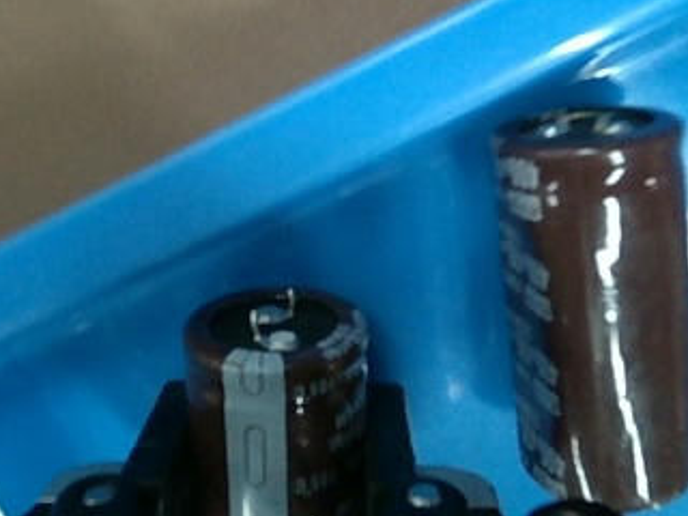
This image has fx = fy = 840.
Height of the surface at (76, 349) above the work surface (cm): 0.0
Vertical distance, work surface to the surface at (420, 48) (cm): 2.7
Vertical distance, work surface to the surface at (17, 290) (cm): 2.8
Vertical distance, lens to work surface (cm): 14.6
